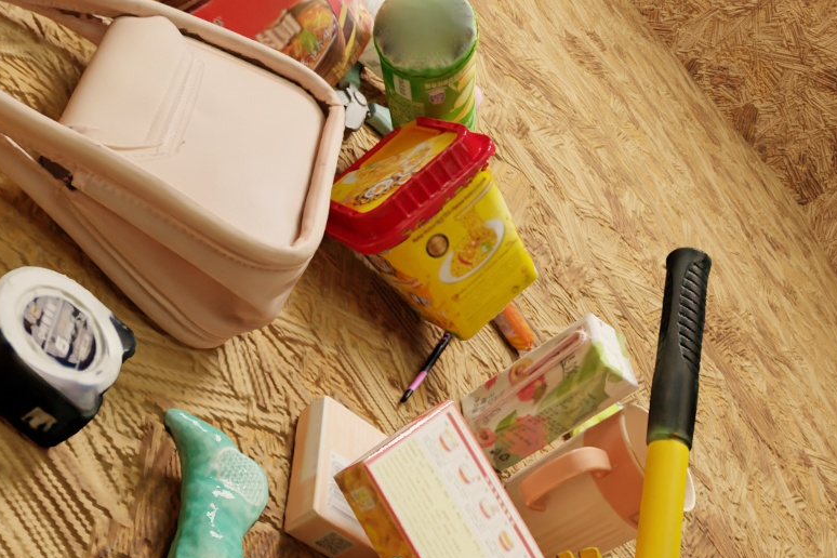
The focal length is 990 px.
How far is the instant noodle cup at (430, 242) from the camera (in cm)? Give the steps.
Endpoints: (371, 147), (512, 300)
Real size ≈ 14.5 cm
Apparent size = √((512 − 371)² + (300 − 147)²) = 208 px
Depth = focal length × real size / apparent size = 990 × 14.5 / 208 = 69.0 cm
